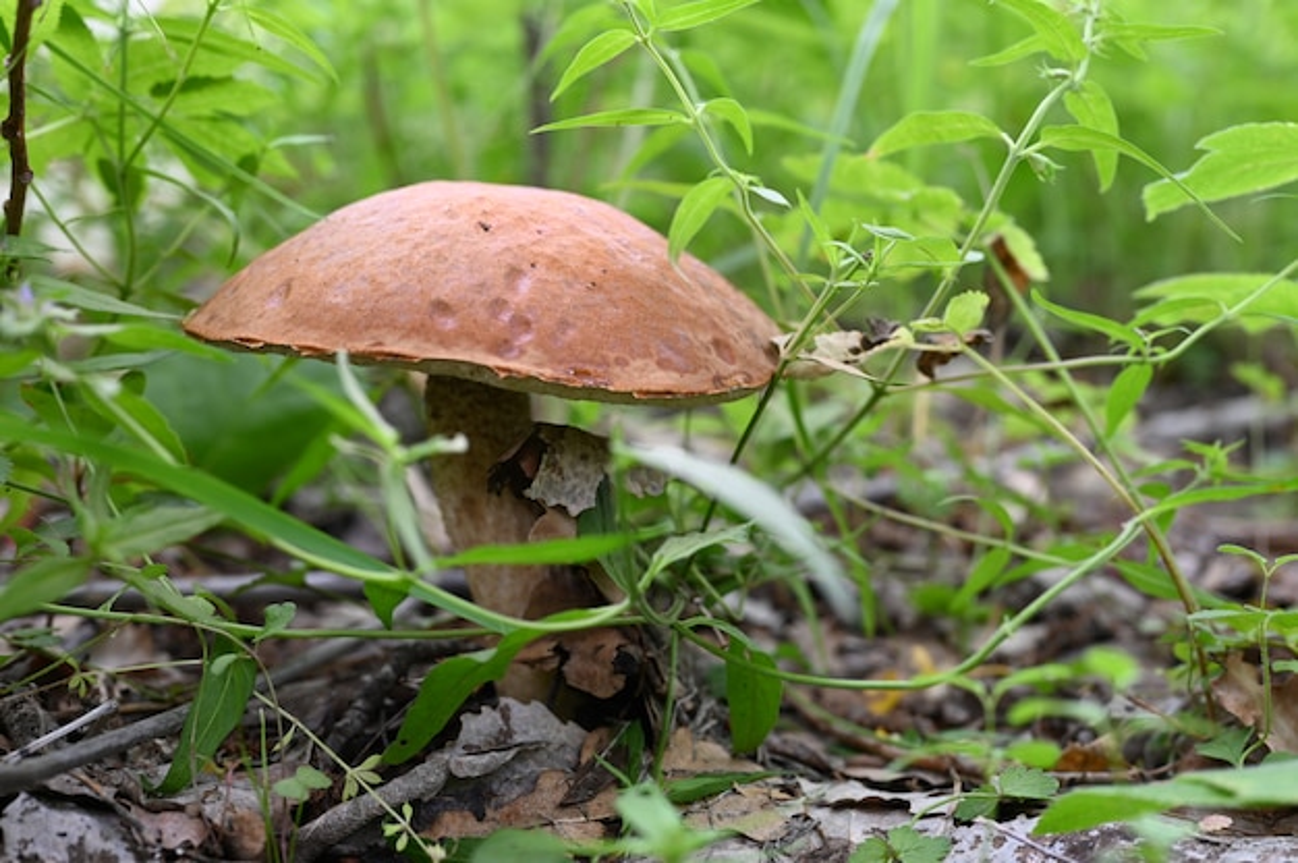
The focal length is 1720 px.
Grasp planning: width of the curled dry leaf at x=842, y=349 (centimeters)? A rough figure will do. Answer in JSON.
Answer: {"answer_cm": 1}
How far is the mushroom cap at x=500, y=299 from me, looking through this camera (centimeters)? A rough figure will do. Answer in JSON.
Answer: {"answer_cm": 38}
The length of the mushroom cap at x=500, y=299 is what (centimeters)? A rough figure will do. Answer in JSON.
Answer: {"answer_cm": 12}
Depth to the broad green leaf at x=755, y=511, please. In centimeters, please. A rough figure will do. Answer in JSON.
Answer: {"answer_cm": 30}
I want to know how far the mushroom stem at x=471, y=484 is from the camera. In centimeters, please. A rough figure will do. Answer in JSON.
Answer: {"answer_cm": 44}
